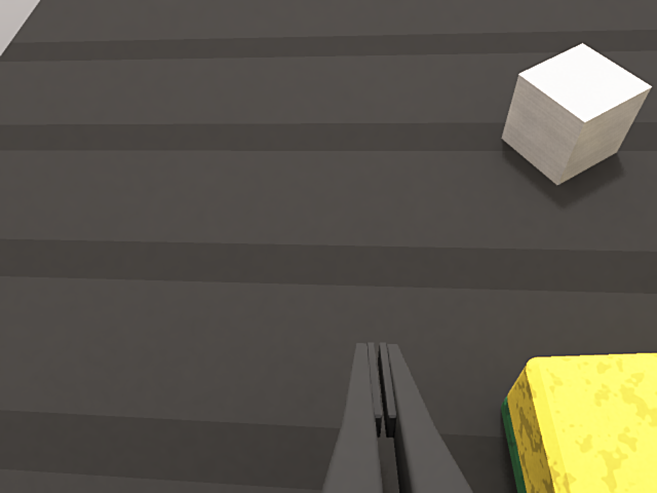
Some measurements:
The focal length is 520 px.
alignment move for the block @ column 572, row 112? Measure in millimeters.
=> 58 millimeters to the right / 31 millimeters up
The gripper needs to line up with the spot at pixel column 295, row 125; what side-to-side move does that take? Measure in millimeters.
=> 22 millimeters to the left
Please say if the spot at pixel column 303, row 330 is on the left or right of the tool.
=> Left
What forward advance puts the fingertips level with the block @ column 572, row 112? Measure in millimeters.
=> 66 millimeters
Self-check: in my camera frame, up or down to aim at the spot at pixel column 295, row 125?
=> Up
In this image, is the spot at pixel column 351, row 205 less than 160 millimeters from the tips of the fingers?
=> Yes
How far does the arm still need to advance before the fingertips are even with the spot at pixel column 303, row 330? Measure in millimeters.
=> 33 millimeters
